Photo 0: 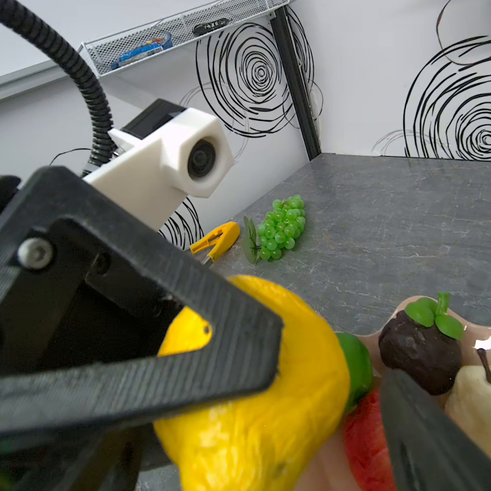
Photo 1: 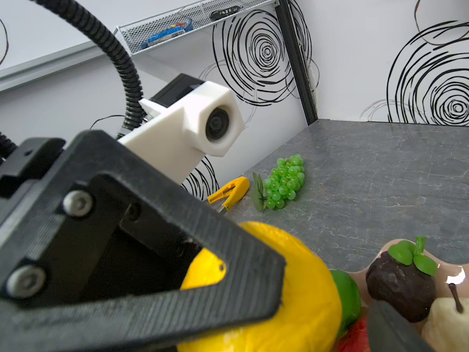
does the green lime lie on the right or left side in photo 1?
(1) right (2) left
(1)
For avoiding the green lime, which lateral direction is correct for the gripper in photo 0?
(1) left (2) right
(1)
